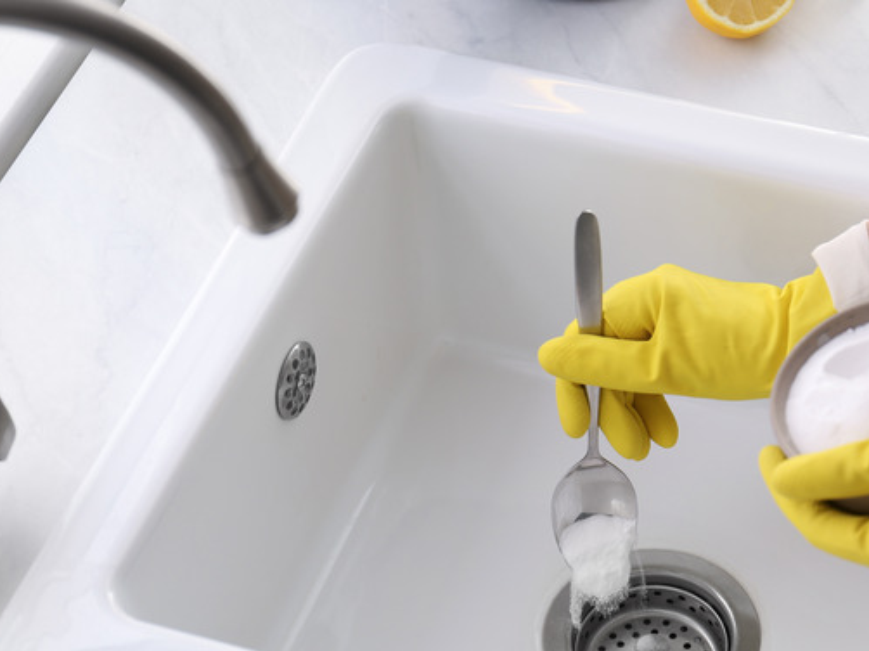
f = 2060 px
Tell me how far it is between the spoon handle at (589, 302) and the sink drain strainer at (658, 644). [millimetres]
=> 203
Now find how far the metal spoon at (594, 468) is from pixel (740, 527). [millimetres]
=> 111
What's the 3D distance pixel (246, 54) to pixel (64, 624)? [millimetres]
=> 416
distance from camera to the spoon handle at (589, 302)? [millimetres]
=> 1063
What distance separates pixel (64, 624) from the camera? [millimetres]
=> 960
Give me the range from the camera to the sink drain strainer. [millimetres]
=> 1134
